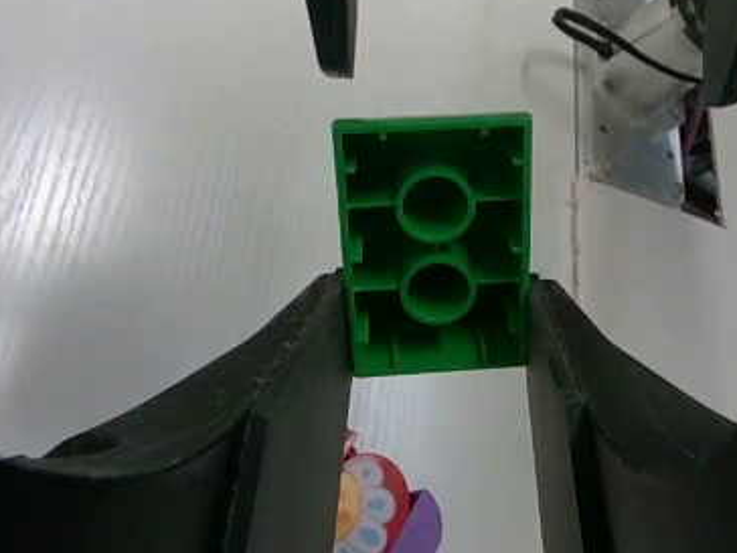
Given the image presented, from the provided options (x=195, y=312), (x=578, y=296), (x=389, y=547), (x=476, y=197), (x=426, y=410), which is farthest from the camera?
(x=578, y=296)

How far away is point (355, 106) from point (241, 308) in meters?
0.138

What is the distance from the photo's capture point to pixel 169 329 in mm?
372

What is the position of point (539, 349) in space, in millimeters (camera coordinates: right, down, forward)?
(25, 11, 114)

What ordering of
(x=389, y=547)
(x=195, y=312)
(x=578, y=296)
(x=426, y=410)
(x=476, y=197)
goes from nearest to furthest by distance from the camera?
(x=476, y=197) < (x=389, y=547) < (x=195, y=312) < (x=426, y=410) < (x=578, y=296)

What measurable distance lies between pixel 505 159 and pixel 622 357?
0.042m

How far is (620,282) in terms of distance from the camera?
0.485m

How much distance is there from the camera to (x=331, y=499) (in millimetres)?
126

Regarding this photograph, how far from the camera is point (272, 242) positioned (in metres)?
0.405

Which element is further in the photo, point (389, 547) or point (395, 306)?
point (389, 547)

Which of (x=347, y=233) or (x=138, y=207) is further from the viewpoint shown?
(x=138, y=207)

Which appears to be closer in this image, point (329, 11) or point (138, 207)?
point (329, 11)

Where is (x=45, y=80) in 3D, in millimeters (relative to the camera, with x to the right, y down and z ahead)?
(-149, -92, 384)

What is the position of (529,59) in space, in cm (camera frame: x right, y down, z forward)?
(10.9, -14.7, 52.1)

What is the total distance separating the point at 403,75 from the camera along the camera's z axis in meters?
0.473

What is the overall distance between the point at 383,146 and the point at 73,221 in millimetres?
275

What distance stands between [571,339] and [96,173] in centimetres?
31.8

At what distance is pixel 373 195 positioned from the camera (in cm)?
13.2

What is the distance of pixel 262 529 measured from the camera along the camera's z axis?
0.285ft

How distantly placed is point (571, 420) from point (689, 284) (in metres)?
0.467

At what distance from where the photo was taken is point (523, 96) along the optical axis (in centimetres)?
50.9

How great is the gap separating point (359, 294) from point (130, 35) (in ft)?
1.039

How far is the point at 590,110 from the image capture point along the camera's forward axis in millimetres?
527
